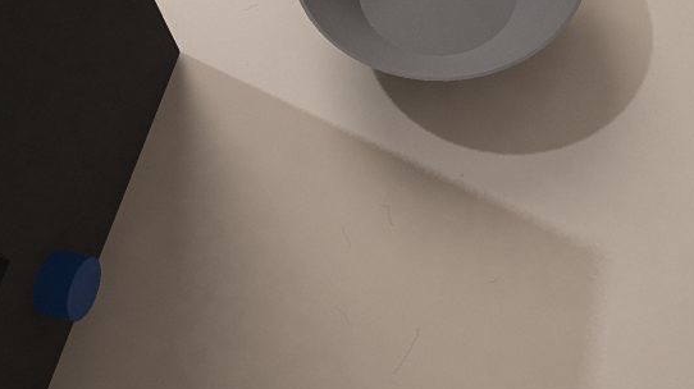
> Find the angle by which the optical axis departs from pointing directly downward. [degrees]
22
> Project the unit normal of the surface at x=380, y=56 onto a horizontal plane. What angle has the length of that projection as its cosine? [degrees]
44
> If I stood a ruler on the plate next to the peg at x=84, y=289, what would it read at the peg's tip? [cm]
1
